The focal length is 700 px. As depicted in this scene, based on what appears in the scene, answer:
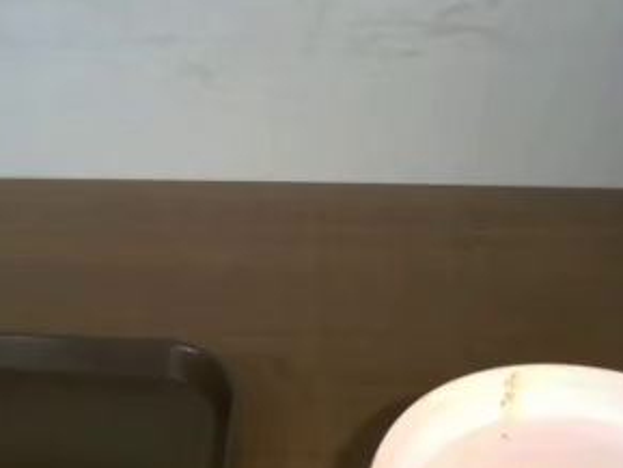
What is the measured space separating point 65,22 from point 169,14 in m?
0.09

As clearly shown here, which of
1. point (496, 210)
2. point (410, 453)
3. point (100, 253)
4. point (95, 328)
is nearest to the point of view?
point (410, 453)

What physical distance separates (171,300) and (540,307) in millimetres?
233

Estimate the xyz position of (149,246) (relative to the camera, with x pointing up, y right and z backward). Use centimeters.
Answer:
(-1.0, -12.1, -51.0)

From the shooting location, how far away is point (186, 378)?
375 mm

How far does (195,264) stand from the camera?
19.29 inches

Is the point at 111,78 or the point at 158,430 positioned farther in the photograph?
the point at 111,78

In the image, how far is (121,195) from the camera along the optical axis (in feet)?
1.93

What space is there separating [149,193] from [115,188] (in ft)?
0.11

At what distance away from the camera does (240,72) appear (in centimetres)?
58.0

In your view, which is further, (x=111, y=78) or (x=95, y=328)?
(x=111, y=78)

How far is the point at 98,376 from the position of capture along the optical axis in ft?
1.23

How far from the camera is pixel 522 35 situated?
0.57 metres

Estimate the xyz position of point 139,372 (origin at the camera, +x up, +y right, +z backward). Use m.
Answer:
(-0.077, -0.096, -0.378)

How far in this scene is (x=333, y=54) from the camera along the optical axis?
0.58 metres

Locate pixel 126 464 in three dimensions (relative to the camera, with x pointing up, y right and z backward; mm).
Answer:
(-109, -88, -318)

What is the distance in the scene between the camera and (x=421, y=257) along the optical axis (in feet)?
1.68

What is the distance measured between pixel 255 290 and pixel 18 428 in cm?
18.1

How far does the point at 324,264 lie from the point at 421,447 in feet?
0.65

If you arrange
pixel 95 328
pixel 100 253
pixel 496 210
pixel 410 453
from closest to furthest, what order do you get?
pixel 410 453 → pixel 95 328 → pixel 100 253 → pixel 496 210

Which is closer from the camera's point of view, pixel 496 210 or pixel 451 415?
pixel 451 415

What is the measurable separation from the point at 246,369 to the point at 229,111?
0.28 metres

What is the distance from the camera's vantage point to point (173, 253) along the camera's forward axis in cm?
50.1
